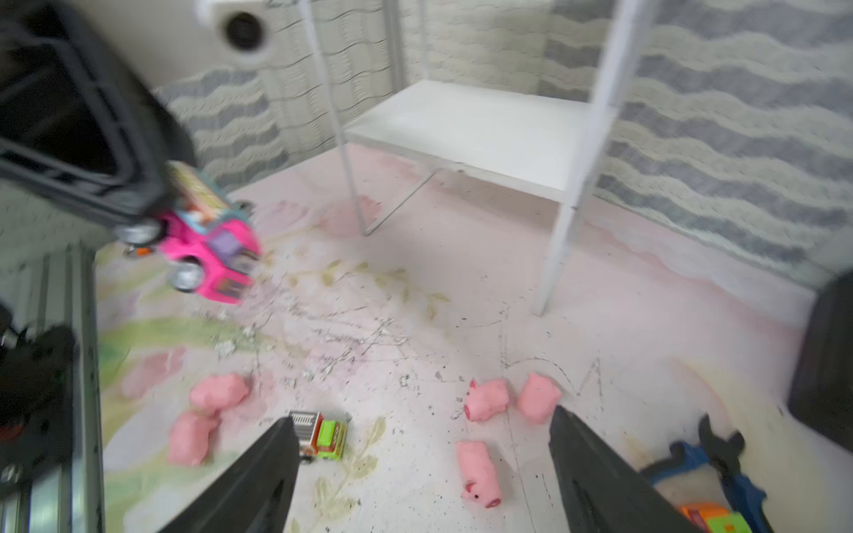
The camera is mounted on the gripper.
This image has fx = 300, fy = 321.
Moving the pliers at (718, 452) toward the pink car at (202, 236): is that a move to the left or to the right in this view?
Left.
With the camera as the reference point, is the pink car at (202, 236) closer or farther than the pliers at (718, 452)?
Closer.
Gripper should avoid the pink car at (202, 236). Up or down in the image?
Down.
